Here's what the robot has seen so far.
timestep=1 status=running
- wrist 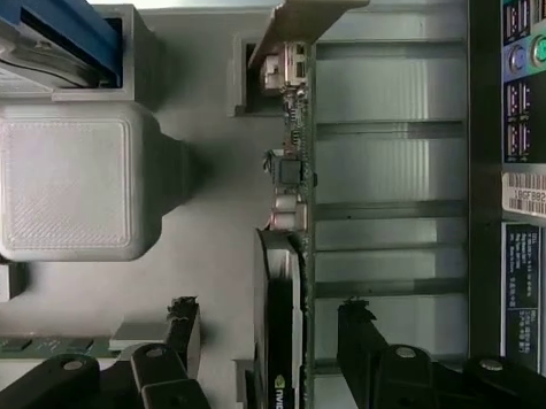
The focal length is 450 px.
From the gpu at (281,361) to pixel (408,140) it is 12.9 centimeters.
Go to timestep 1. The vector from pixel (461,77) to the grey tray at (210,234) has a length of 14.4 centimeters.
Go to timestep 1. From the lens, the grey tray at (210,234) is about 22.1 centimeters away.
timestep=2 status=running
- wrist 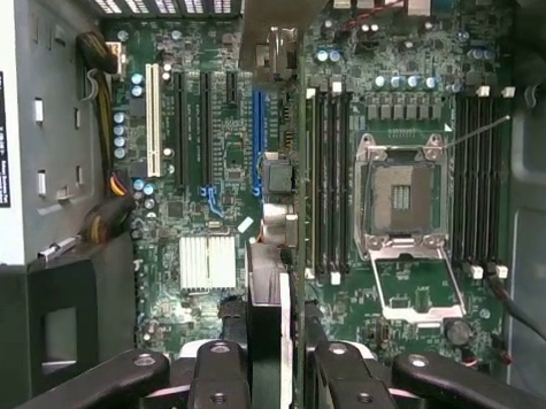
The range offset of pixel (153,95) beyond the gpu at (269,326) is 21.5 centimeters.
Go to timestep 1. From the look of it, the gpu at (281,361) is 15.0 centimeters from the camera.
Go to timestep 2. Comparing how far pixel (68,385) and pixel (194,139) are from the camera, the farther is pixel (194,139).
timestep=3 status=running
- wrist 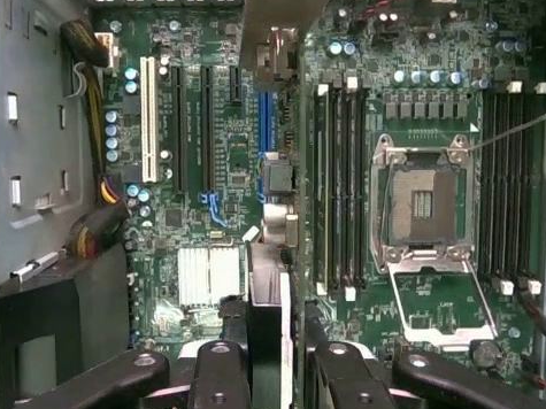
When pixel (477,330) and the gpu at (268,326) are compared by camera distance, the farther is pixel (477,330).
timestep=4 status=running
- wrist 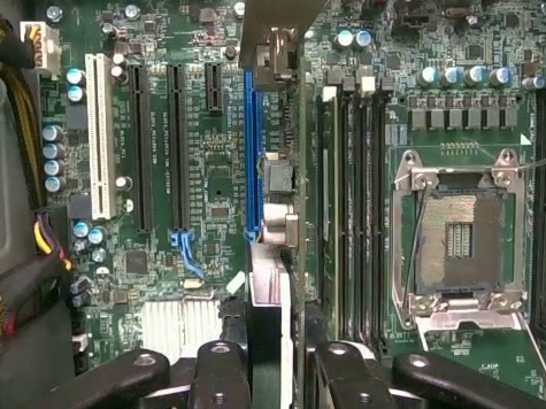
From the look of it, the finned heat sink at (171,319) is 24.9 centimeters from the camera.
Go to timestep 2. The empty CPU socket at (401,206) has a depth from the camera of 37.5 centimeters.
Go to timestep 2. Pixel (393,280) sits 38.4 centimeters from the camera.
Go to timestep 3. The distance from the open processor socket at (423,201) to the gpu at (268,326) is 24.8 centimeters.
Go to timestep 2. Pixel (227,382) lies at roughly 9.2 centimeters from the camera.
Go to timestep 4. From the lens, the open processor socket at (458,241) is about 26.5 centimeters away.
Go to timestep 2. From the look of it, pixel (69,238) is 27.1 centimeters from the camera.
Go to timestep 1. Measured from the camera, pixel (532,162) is 19.3 centimeters away.
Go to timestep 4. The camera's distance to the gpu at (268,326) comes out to 12.1 centimeters.
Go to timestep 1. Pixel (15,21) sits 9.5 centimeters from the camera.
